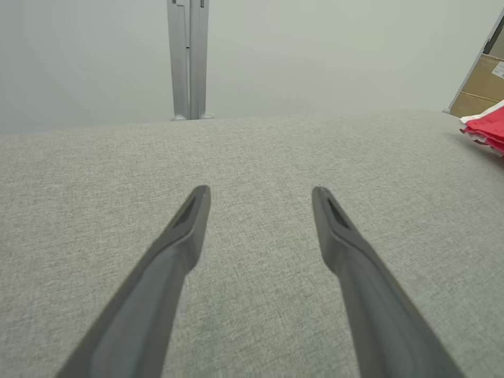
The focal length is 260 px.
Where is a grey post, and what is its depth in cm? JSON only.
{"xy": [188, 58], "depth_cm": 54.8}
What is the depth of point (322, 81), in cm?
70.3
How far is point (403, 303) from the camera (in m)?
0.060
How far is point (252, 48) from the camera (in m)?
0.579
